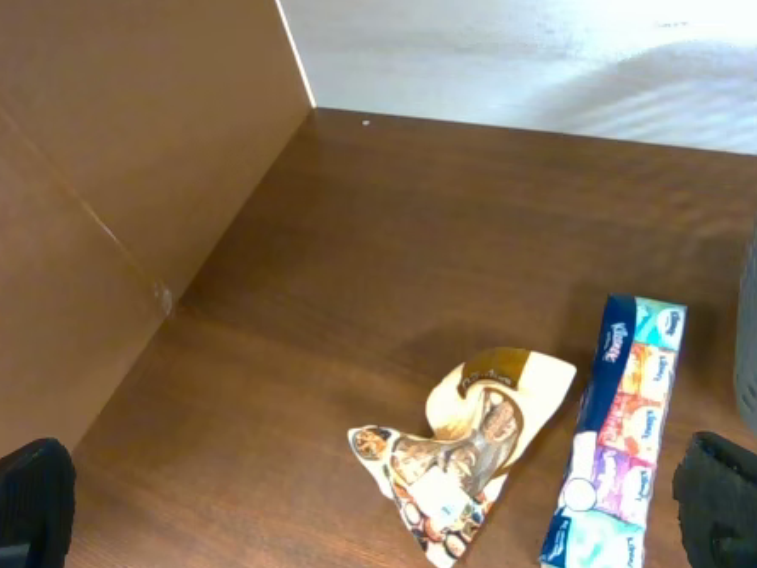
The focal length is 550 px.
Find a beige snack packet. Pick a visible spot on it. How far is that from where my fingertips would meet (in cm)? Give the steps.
Where the fingertips would meet: pixel (395, 468), depth: about 9.5 cm
Beige snack packet: pixel (439, 475), depth: about 49.2 cm
Forward = object depth - fingertip depth = 49.2 - 9.5 = 39.7 cm
Right of the fingertips: about 3.5 cm
Down from the fingertips: about 14.6 cm
Total distance = sqrt(forward^2 + right^2 + down^2) = sqrt(39.7^2 + 3.5^2 + 14.6^2) = 42.4 cm
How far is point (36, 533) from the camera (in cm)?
7.2
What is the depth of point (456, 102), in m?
0.812
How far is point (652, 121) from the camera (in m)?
0.715
